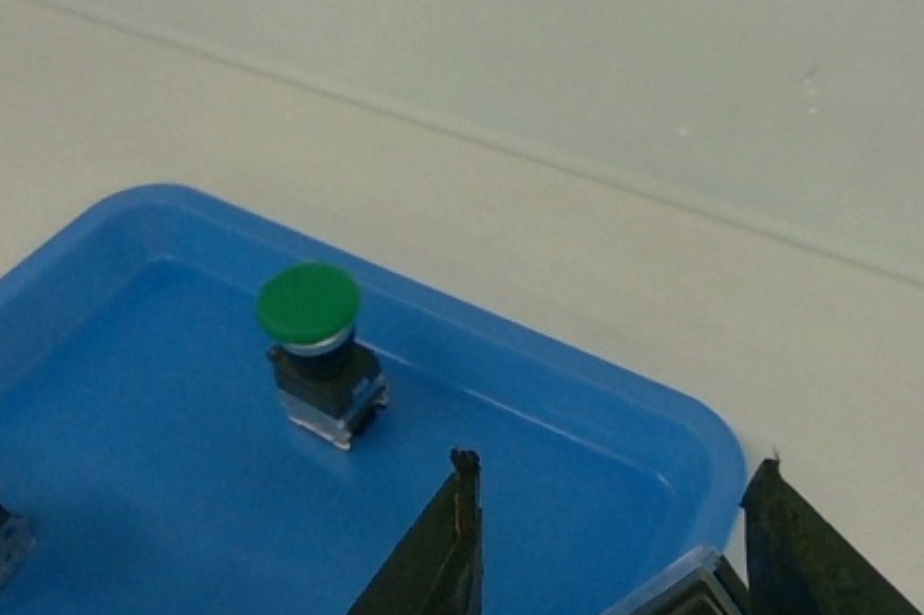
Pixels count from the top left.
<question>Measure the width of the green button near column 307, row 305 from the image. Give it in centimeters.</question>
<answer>roughly 3.5 centimeters</answer>
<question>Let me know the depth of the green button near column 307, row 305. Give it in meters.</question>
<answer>roughly 0.315 meters</answer>
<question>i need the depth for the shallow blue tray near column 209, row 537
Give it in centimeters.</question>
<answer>roughly 33.6 centimeters</answer>
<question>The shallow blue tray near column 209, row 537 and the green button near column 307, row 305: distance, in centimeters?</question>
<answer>roughly 10.0 centimeters</answer>
